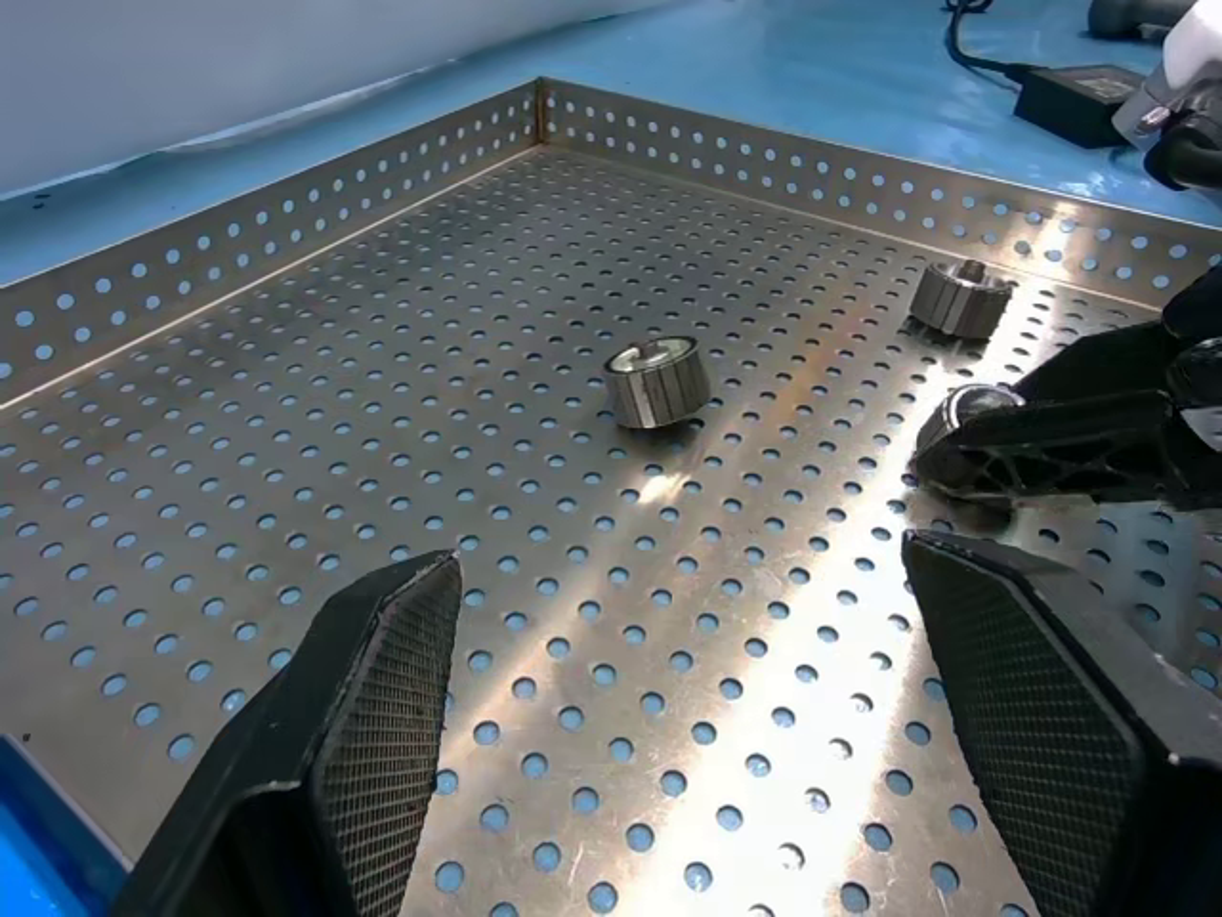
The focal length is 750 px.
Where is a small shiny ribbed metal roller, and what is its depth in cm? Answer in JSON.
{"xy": [655, 377], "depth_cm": 25.3}
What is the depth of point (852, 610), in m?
0.217
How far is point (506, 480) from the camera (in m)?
0.258
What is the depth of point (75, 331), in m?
0.303
